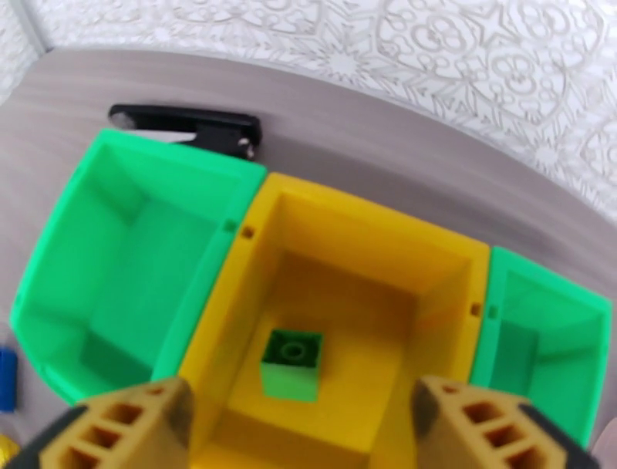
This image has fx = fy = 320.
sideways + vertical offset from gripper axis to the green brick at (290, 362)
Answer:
left by 1.0 cm; down by 5.1 cm
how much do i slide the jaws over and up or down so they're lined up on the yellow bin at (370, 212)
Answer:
right by 2.9 cm; up by 2.6 cm
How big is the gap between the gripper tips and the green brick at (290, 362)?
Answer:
7.8 cm
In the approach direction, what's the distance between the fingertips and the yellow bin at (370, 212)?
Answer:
8.1 cm
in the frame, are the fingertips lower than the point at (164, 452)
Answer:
no
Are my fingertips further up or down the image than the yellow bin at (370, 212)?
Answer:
down
